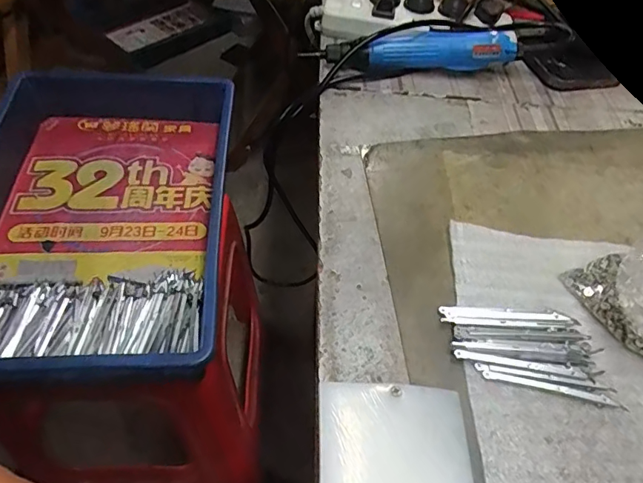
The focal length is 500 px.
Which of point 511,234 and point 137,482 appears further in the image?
point 137,482

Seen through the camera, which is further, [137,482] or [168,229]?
[137,482]

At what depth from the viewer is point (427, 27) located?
50.9 cm

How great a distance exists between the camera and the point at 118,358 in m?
0.43

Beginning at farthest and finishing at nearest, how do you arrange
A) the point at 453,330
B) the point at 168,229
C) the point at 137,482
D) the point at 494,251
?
the point at 137,482, the point at 168,229, the point at 494,251, the point at 453,330

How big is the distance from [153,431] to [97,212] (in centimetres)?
54.9

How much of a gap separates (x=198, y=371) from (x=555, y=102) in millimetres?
457

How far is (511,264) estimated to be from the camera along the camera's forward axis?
15.79 inches

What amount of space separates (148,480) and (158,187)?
42.3 cm

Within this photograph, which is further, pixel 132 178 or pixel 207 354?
pixel 132 178

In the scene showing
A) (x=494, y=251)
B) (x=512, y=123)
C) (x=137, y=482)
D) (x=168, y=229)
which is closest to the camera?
(x=494, y=251)

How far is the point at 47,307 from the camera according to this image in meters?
0.48

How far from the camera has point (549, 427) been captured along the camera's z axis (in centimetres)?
32.7

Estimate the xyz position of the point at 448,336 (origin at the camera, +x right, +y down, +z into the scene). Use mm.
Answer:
(92, 69, 359)

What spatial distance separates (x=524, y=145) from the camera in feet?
1.60

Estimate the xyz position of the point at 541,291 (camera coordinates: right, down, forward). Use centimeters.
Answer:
(17.3, 3.9, 39.0)

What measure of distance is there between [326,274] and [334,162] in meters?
0.12

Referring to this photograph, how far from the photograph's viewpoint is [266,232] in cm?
104.3

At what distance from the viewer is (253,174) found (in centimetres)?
121.2

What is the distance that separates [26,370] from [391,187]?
34.9 centimetres

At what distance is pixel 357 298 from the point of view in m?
0.38

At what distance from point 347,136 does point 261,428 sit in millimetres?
649

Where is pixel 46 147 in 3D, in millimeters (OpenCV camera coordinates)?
(-349, -119, 630)
